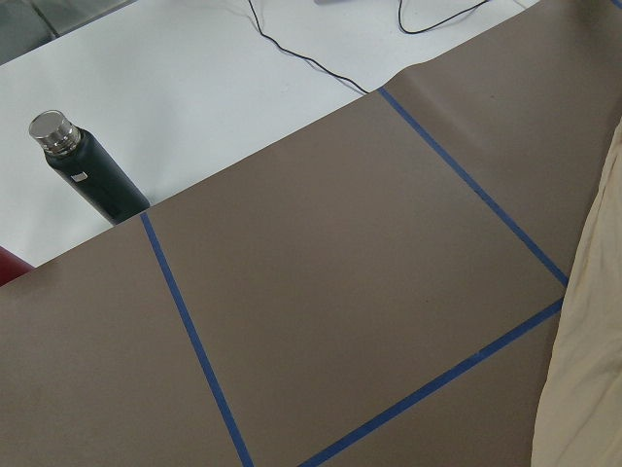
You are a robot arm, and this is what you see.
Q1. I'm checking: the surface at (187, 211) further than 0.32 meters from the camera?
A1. Yes.

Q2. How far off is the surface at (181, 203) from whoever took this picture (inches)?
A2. 25.4 inches.

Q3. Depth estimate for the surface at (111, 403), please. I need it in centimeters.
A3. 52.3 centimeters.

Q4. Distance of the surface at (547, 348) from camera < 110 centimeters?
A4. Yes.

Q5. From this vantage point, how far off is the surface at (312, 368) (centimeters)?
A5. 50.9 centimeters.

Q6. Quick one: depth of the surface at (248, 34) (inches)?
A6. 38.0 inches.

